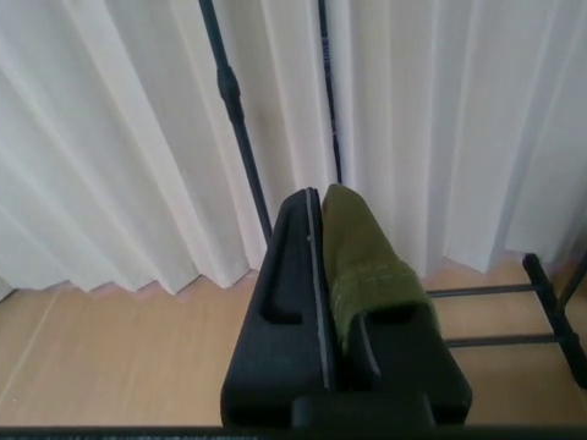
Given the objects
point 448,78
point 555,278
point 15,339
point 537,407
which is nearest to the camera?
point 448,78

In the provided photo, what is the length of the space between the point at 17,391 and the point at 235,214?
949 millimetres

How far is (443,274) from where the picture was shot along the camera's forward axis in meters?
1.295

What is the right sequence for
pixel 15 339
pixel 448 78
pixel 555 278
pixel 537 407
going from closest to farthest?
pixel 448 78 < pixel 537 407 < pixel 555 278 < pixel 15 339

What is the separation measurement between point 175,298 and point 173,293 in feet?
0.077

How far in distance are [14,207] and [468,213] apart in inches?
52.90

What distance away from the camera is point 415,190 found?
105.2cm

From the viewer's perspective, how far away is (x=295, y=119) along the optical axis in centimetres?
93.5

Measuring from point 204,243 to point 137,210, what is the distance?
21.8cm

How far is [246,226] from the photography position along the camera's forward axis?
3.977 feet

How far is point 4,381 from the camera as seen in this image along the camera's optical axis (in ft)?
4.397

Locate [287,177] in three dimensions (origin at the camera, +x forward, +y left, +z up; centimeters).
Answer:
(109.9, 1.3, 11.8)

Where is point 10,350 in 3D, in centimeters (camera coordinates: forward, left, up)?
(142.3, 101.9, -47.0)

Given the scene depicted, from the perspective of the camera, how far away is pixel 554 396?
101.2 centimetres

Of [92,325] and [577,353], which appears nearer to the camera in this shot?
[577,353]

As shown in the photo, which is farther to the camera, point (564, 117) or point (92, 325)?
point (92, 325)

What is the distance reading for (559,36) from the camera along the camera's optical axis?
0.759 meters

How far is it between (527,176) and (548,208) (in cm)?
14.0

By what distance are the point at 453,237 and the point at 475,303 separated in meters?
0.214

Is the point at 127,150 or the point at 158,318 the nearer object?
the point at 127,150

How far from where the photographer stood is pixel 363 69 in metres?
0.829

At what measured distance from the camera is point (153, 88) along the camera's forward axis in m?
0.843

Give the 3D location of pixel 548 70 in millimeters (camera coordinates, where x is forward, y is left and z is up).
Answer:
(808, -521, 307)
